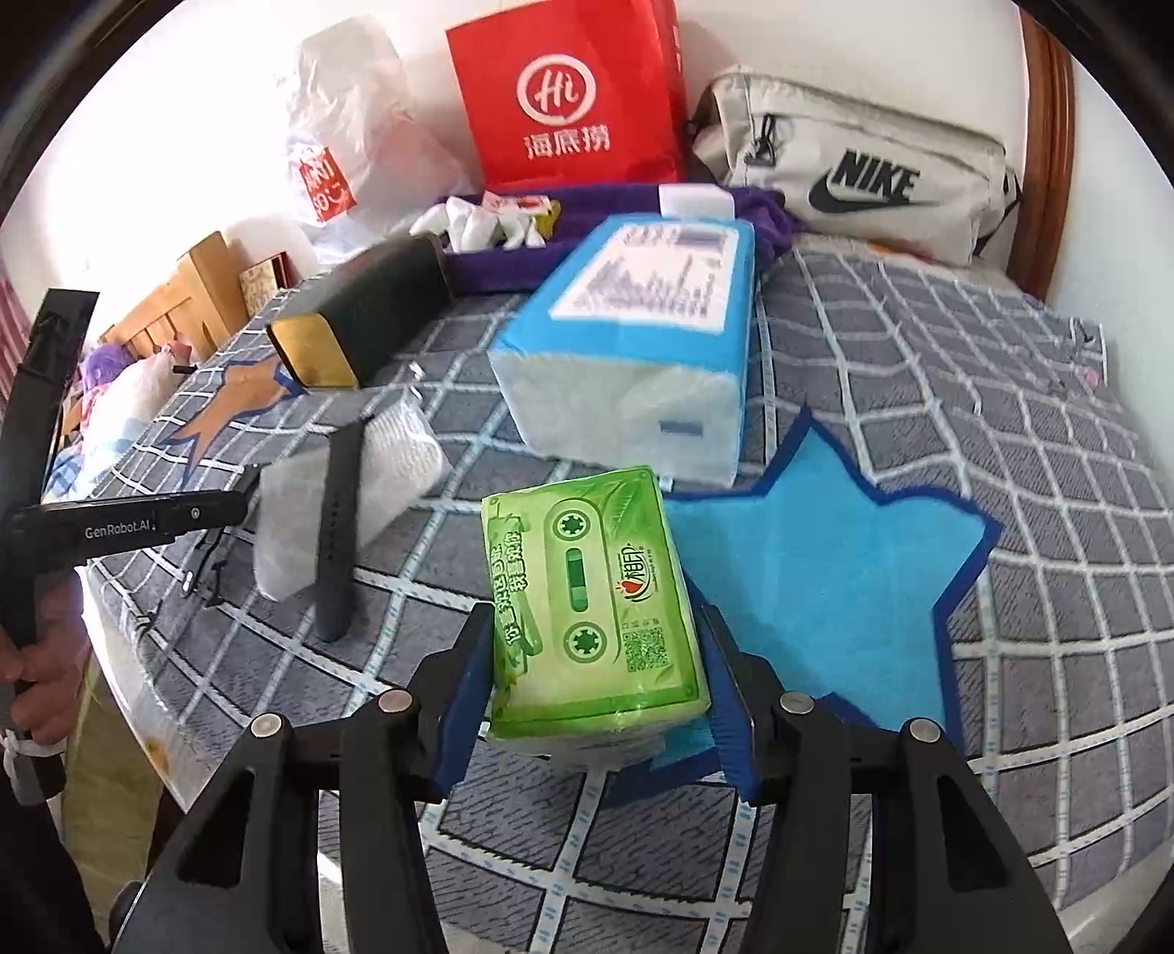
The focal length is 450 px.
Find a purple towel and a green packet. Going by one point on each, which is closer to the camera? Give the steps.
Purple towel: pixel (478, 273), depth ≈ 29.8 cm
Green packet: pixel (593, 634), depth ≈ 10.5 cm
Compare the depths: 10.5 < 29.8
Closer: green packet
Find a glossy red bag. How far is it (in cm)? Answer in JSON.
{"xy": [593, 111], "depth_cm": 33.5}
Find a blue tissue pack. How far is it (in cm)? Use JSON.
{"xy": [621, 362], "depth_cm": 14.0}
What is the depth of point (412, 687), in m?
0.079
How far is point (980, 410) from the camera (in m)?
0.172
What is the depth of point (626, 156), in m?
0.370
